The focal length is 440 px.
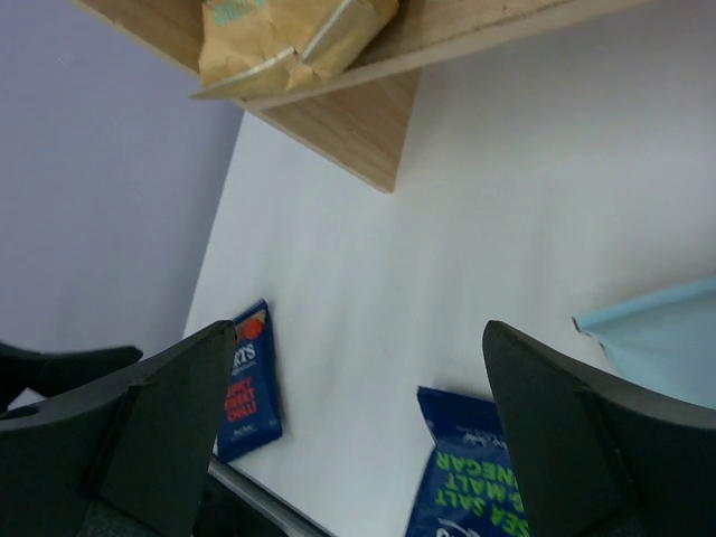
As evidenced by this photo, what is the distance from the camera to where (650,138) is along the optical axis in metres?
0.360

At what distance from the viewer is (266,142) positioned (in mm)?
753

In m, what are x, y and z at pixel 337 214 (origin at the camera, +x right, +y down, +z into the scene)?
(-0.034, -0.079, 0.590)

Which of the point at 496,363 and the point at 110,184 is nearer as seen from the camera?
the point at 496,363

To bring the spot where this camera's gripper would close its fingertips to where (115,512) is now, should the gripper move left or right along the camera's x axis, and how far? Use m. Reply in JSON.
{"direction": "left", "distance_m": 0.042}

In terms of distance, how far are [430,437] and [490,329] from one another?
1.022 ft

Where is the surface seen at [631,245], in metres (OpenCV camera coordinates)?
(0.217, -0.022, 0.350)

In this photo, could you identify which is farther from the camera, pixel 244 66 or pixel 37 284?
pixel 37 284

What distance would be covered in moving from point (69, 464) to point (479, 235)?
41.5cm

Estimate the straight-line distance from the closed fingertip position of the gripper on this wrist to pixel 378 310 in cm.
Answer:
35.4

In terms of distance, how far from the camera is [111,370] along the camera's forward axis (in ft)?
1.191

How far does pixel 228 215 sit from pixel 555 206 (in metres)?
0.562

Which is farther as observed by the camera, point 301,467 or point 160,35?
point 301,467

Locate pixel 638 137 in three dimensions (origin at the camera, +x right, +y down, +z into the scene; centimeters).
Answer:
(23.3, -11.5, 36.6)

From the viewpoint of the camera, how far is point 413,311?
0.471 metres

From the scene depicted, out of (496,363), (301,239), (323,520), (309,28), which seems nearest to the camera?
(496,363)

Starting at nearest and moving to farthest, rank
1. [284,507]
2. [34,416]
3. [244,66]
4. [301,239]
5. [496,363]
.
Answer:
1. [34,416]
2. [496,363]
3. [244,66]
4. [284,507]
5. [301,239]

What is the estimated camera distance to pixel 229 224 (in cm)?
76.5

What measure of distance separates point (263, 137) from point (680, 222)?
63.2 cm

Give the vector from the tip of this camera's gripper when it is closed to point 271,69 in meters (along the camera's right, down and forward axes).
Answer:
(-0.060, -0.156, 0.144)

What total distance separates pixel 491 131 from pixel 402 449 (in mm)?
342

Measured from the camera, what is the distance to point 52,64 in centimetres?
63.6

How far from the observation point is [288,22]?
268mm

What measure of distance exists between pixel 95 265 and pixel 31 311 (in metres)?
0.109

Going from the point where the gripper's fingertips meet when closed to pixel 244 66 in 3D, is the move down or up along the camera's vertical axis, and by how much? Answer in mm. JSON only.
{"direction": "up", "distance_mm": 163}

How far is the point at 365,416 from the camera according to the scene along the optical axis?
0.477 meters

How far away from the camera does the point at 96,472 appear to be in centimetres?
7.1
